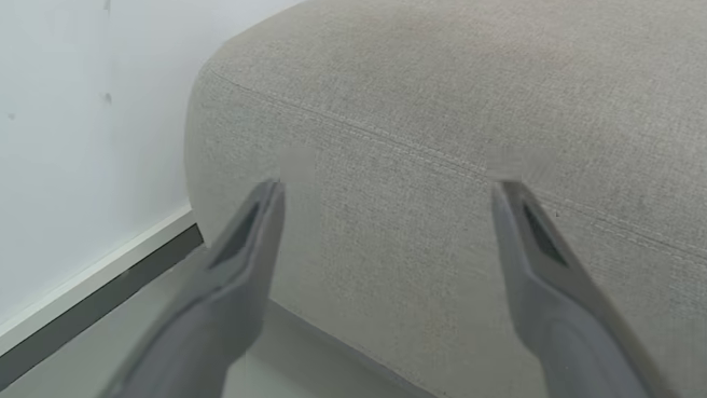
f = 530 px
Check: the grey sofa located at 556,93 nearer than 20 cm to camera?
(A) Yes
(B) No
B
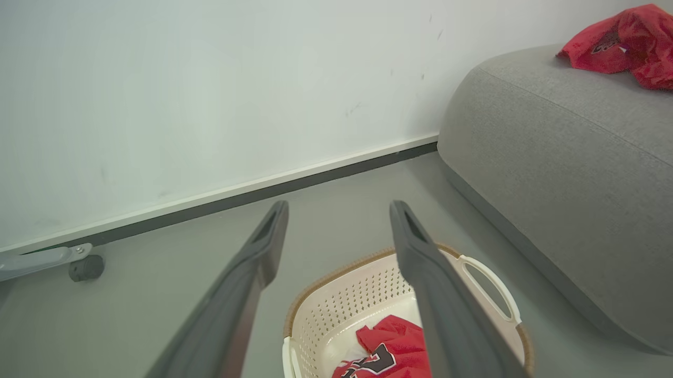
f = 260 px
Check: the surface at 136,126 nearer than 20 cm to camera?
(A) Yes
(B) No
B
